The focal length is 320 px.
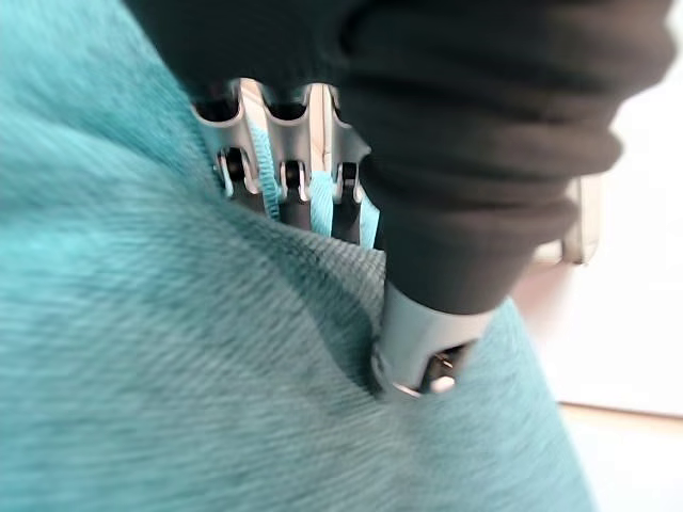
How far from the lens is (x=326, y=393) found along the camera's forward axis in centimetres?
8.6

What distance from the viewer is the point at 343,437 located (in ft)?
0.279

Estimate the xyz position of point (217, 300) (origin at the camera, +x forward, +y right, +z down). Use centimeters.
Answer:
(9.0, -3.7, 1.0)

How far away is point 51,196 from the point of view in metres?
0.074

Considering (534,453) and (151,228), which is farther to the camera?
(534,453)

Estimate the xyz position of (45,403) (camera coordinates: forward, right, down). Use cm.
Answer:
(6.8, -6.5, 3.0)

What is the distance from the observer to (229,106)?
95 mm

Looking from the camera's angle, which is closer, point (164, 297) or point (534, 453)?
point (164, 297)

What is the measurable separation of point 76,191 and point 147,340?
39mm

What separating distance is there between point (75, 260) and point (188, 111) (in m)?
0.067

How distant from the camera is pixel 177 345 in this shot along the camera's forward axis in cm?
8.2

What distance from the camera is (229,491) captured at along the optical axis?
7.4cm

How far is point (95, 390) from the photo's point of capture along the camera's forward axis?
72 millimetres

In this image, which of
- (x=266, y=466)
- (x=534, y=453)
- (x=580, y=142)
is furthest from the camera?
(x=534, y=453)

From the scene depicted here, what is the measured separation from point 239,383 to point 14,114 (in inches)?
3.54

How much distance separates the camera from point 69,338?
7.3 centimetres

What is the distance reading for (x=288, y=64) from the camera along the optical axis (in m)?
0.064

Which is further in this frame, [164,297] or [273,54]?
[164,297]

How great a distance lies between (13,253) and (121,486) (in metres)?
0.055

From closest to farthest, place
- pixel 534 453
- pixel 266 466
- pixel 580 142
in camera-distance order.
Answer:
1. pixel 580 142
2. pixel 266 466
3. pixel 534 453

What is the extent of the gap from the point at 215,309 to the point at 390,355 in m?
0.050

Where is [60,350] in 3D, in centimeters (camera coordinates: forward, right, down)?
(7.1, -6.5, 1.9)

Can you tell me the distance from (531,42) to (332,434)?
9.0 cm
